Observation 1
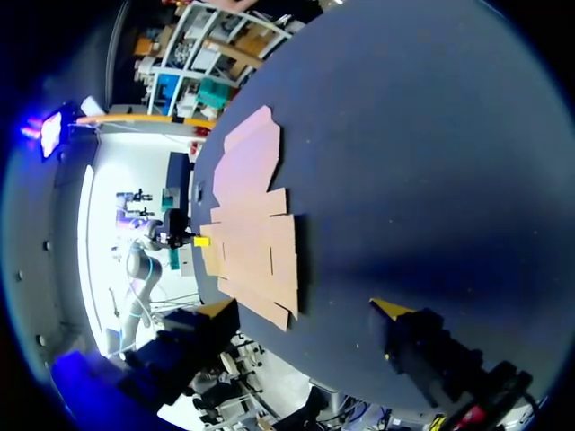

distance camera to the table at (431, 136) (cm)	12.1
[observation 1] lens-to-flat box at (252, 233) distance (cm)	32.6
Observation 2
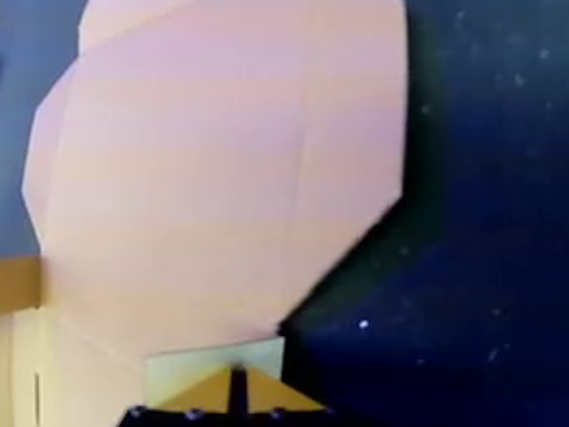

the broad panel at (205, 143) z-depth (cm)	15.7
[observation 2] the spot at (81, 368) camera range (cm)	19.0
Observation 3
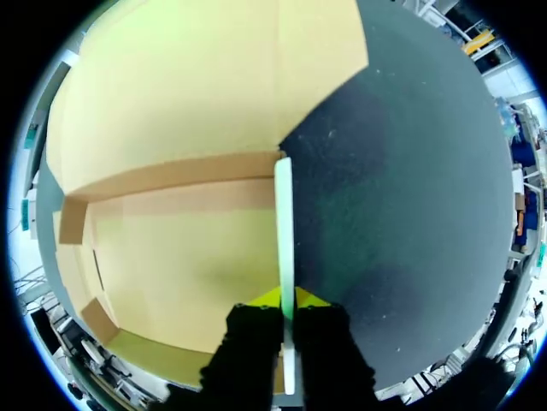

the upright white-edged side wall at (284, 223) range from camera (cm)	6.8
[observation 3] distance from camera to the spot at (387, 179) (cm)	10.6
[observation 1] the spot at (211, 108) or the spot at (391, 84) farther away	spot at (211, 108)
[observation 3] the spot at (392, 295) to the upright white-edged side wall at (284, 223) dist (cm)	11.2
